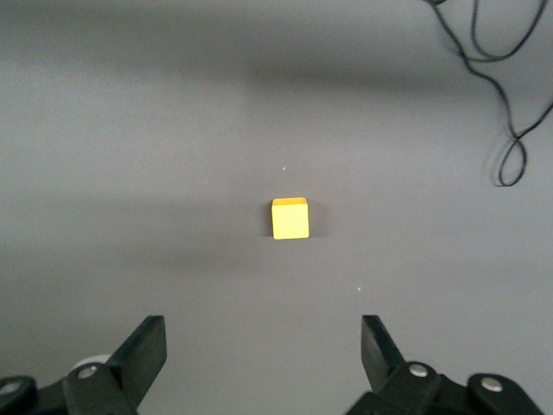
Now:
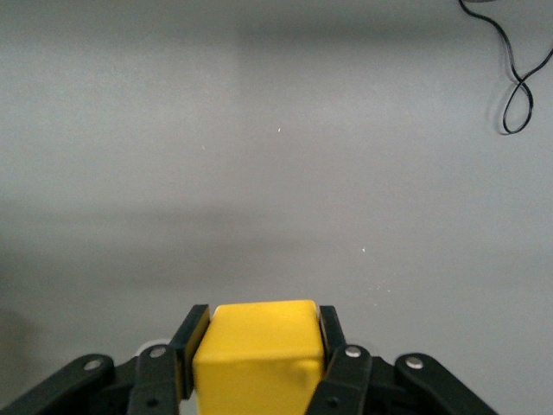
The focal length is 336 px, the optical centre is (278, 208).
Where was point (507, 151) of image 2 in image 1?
[501, 202]
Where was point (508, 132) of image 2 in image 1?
[502, 185]
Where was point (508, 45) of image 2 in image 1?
[507, 104]
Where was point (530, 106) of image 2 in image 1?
[524, 162]
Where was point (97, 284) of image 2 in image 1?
[84, 312]
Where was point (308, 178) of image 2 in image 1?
[309, 217]
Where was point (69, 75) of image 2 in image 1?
[71, 99]
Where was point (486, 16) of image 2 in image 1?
[488, 76]
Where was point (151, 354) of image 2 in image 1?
on the gripper
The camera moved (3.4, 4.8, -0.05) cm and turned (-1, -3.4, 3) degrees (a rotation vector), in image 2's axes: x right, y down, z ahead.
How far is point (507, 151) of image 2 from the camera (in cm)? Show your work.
In image 1: (501, 202)
Lens distortion: small
With the camera's turn undone = (501, 202) rotated by (1, 3.4, -3) degrees = (530, 183)
Shift in y = 183 - 151 = 32 px
Pixels from centre = 183 - 208 = -25 px
Depth = (focal length * move down - pixels from centre * move ahead) / shift = (336 * 4.8 - (-25) * (-0.05)) / 32 = (1612.8 - 1.25) / 32 = 1611.55 / 32 = 50.4 cm
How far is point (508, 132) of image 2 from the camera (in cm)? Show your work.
In image 1: (502, 185)
Lens distortion: small
With the camera's turn undone = (502, 185) rotated by (1, 3.4, -3) degrees = (531, 165)
Shift in y = 165 - 132 = 33 px
Pixels from centre = 165 - 208 = -43 px
Depth = (focal length * move down - pixels from centre * move ahead) / shift = (336 * 4.8 - (-43) * (-0.05)) / 33 = (1612.8 - 2.15) / 33 = 1610.65 / 33 = 48.8 cm
